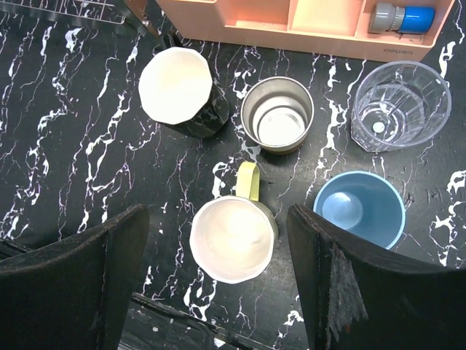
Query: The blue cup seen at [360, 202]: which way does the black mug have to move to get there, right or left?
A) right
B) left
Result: A)
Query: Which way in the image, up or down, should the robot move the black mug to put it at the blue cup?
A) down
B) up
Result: A)
